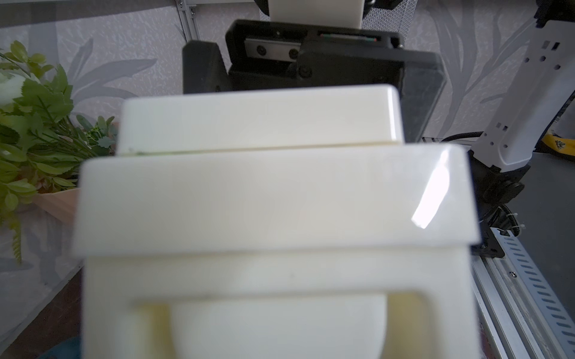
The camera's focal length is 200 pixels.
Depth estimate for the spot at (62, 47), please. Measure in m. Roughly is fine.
0.36 m.
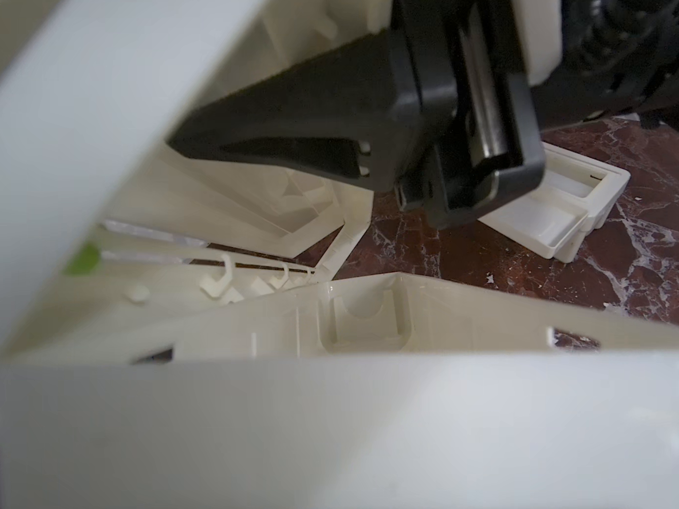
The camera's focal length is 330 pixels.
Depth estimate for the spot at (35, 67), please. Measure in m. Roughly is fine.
0.05 m.
